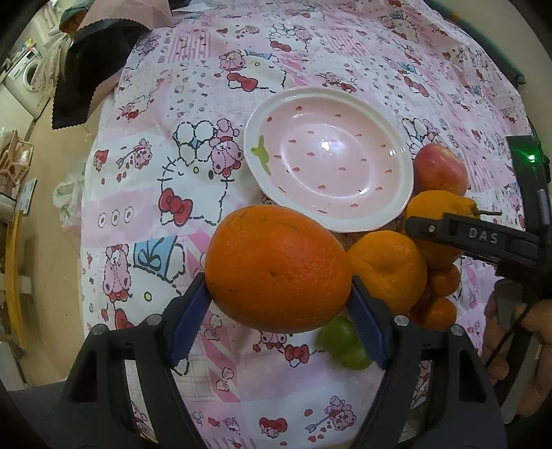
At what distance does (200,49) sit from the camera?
0.926ft

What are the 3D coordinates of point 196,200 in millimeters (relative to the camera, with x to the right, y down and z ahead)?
(-82, -21, 203)

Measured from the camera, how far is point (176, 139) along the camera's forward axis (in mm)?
222

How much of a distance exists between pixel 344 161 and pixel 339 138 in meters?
0.036

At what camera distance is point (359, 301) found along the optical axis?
0.088 m

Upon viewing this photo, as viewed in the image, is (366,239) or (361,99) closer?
(366,239)

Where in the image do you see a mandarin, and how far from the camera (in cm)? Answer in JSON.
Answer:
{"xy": [390, 269], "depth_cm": 14.4}

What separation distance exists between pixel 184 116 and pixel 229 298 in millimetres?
242

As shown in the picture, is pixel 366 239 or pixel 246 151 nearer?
pixel 366 239

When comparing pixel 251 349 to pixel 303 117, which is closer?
pixel 251 349

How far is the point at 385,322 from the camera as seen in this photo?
6.8cm

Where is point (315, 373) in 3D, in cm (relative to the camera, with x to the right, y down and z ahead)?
(3.6, 14.1, 15.8)

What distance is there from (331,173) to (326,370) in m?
0.206

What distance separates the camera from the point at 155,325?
0.209 feet

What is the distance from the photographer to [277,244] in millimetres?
95

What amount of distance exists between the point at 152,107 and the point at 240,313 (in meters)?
0.299

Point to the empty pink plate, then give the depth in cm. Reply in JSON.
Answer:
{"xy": [328, 176], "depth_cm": 23.0}

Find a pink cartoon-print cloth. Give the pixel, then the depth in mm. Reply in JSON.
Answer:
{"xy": [179, 180], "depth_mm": 209}

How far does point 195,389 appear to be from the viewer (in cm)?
14.5

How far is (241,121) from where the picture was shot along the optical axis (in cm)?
24.0
